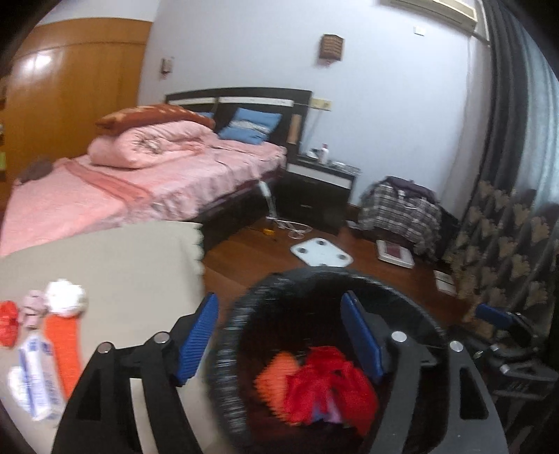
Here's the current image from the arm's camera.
How far from the camera would you say pixel 138,102 is?
=> about 2.28 m
Camera distance of pixel 268,175?
=> about 1.53 m
camera to pixel 357,72 distance pls
=> about 1.25 m
How far back from the lens is pixel 318,368?
=> about 0.32 m
Say the depth of pixel 173,278.
=> about 0.30 m
Let me check the distance from pixel 357,72 to pixel 268,175.
=> about 1.15 m
